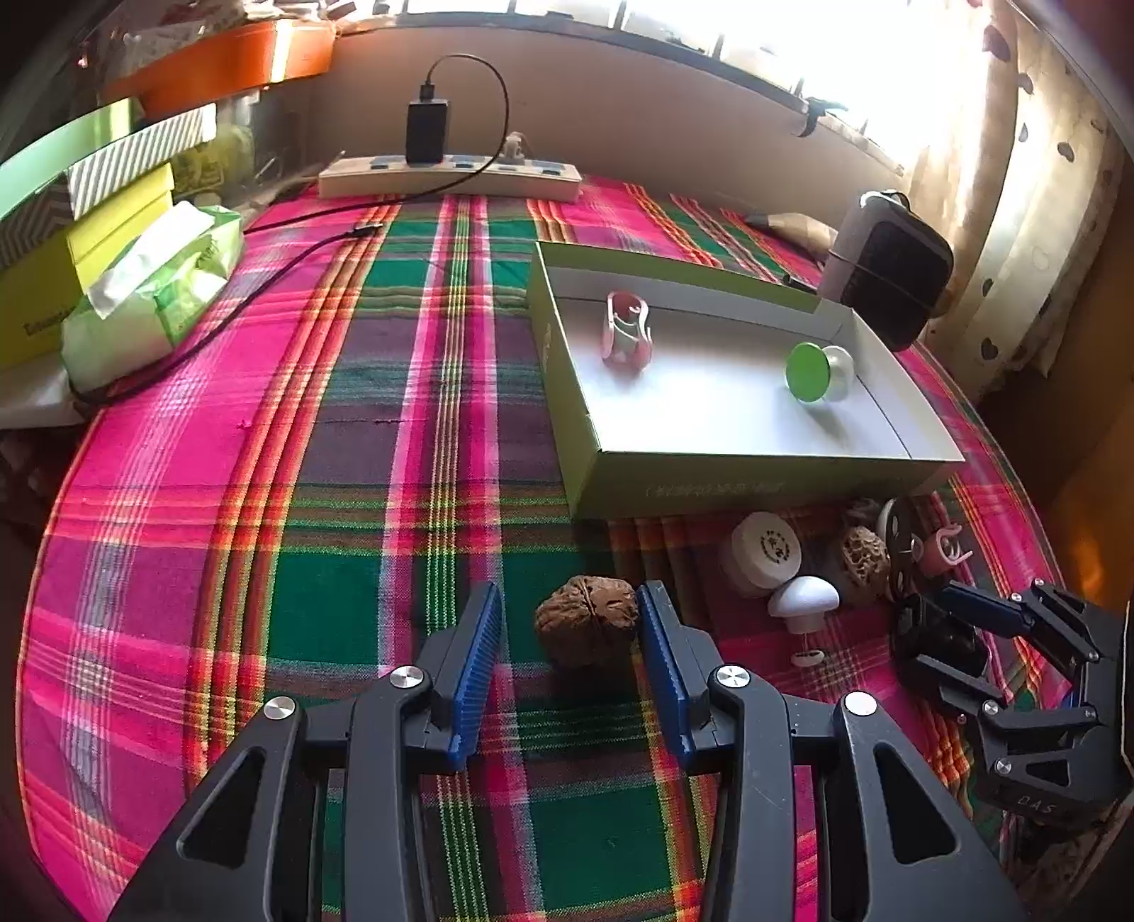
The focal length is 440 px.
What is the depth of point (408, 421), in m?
0.16
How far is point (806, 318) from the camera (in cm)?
26.1
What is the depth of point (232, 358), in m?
0.16
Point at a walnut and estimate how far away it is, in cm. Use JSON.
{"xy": [588, 622], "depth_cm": 10.6}
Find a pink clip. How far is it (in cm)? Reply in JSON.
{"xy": [628, 340], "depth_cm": 19.9}
